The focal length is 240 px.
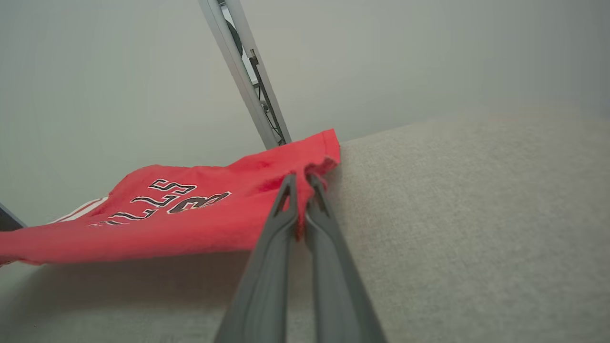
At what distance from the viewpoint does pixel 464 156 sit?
0.742ft

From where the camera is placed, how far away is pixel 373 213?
198mm

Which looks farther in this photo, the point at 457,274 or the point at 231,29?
the point at 231,29

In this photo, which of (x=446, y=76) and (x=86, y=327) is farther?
(x=446, y=76)

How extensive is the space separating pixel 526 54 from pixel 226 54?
70.0 cm

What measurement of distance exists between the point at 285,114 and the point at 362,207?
466mm

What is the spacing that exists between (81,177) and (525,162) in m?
1.041

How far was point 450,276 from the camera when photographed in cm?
14.0

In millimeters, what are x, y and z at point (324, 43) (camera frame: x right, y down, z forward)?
(48, -285, 529)

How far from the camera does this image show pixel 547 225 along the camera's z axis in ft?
0.480

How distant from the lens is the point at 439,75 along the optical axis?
21.81 inches

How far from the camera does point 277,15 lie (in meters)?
0.502

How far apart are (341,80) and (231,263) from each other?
502mm

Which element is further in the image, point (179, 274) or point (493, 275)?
point (179, 274)

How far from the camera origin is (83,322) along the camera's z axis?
0.191 metres

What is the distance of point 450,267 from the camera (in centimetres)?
14.4

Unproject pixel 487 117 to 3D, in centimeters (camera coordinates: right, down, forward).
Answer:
(22.4, -6.2, 27.7)

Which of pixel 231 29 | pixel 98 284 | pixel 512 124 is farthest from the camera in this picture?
pixel 231 29

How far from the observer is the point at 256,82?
1.912ft

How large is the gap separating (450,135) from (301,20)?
41.1 cm

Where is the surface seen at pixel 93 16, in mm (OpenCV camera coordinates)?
(-468, -339, 494)

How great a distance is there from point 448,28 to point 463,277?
566 mm

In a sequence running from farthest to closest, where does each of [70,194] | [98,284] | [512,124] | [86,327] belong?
[70,194] → [512,124] → [98,284] → [86,327]
